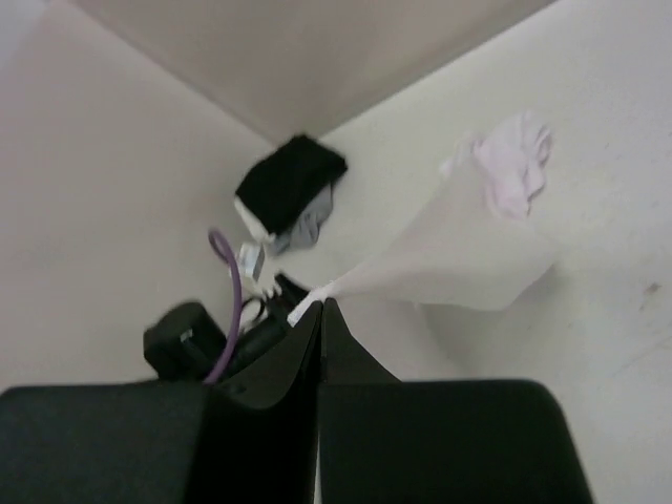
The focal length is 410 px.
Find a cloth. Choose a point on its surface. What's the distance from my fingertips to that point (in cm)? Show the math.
Where the fingertips would meet: pixel (324, 309), depth ≈ 14.9 cm
Cloth: pixel (511, 156), depth ≈ 49.6 cm
Ahead = object depth − fingertip depth = 49.6 − 14.9 = 34.7 cm
Right of the fingertips ≈ 21.5 cm
Down from the fingertips ≈ -13.8 cm
Distance = √(ahead² + right² + down²) = √(34.7² + 21.5² + (-13.8)²) = 43.1 cm
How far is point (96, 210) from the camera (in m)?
0.77
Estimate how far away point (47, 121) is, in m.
0.74
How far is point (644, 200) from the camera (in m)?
0.36
